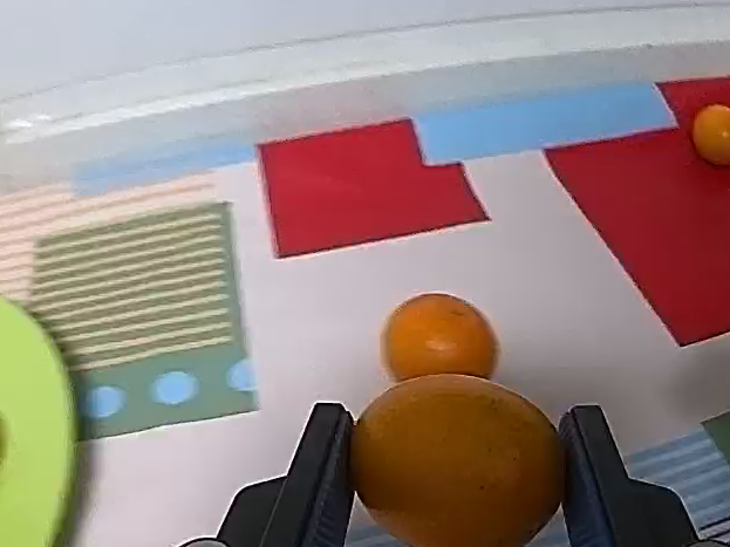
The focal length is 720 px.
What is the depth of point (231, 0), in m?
0.348
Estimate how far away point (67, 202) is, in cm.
34.2
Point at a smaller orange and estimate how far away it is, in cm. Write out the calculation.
Position in the image: (439, 337)
Edges: (380, 339), (495, 333)
Size in pixels = √((495 − 380)² + (339 − 333)²) = 115 px
True size ≈ 4.1 cm
Depth = focal length × true size ÷ size in pixels = 720 × 4.1 ÷ 115 = 25.7 cm
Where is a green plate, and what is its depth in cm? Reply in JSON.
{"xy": [20, 384], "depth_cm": 24.1}
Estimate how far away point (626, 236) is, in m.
0.345
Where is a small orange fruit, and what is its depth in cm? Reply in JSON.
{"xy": [721, 135], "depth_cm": 38.1}
